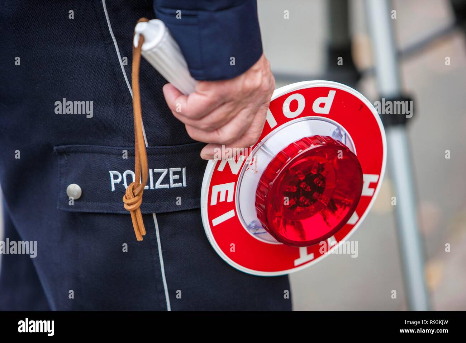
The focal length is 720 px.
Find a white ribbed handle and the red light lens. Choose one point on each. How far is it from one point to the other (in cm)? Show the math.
White ribbed handle: at (164, 54), depth ≈ 53.9 cm
Red light lens: at (309, 191), depth ≈ 60.8 cm
Offset across the image ≈ 15.5 cm
Depth offset = 60.8 − 53.9 = 6.9 cm
Total distance = √(offset across the image² + depth offset²) = √(15.5² + 6.9²) = 17.0 cm
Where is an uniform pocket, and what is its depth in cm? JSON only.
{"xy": [119, 173], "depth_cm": 62.2}
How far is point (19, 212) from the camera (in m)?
0.70
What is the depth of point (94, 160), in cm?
62.9
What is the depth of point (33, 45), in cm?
60.7
